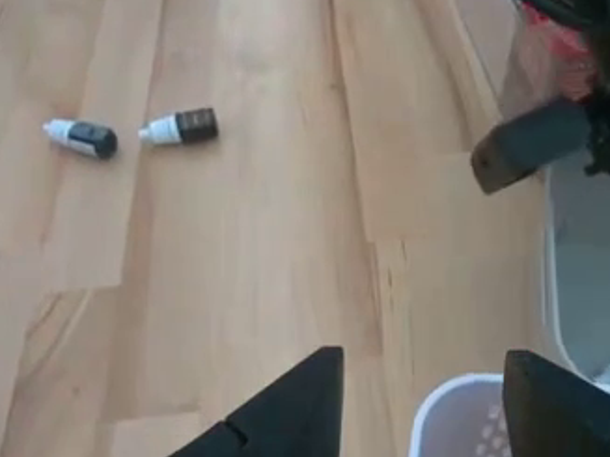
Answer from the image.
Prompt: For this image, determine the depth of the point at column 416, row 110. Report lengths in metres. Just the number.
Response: 0.413

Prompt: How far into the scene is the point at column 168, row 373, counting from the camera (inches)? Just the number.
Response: 12.2

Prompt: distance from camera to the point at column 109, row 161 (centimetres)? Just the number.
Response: 41.0

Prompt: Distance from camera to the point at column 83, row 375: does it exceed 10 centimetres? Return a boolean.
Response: True

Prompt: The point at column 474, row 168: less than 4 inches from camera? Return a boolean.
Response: False

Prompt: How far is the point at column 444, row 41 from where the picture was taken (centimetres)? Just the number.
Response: 45.7

